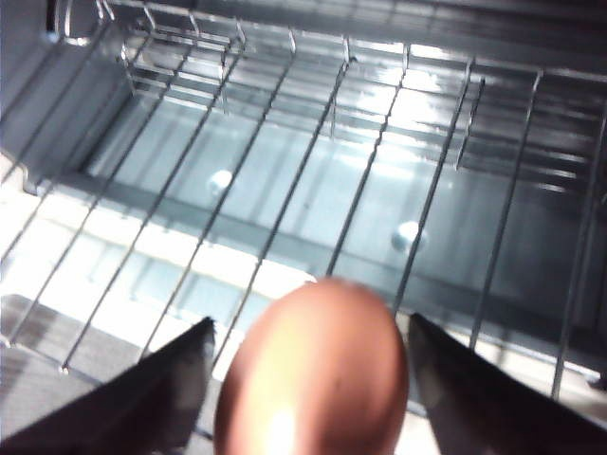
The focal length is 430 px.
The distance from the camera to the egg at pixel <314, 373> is 3.9 inches.
